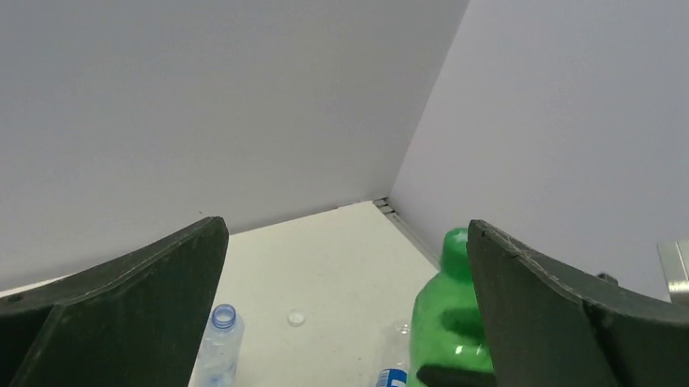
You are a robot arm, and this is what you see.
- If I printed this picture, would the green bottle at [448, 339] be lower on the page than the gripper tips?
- Yes.
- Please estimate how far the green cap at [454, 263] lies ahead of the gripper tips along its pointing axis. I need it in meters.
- Close to 0.032 m.
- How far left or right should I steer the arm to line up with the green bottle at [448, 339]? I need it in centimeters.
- 5.9 cm right, more or less.
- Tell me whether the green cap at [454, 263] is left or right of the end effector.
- That's right.
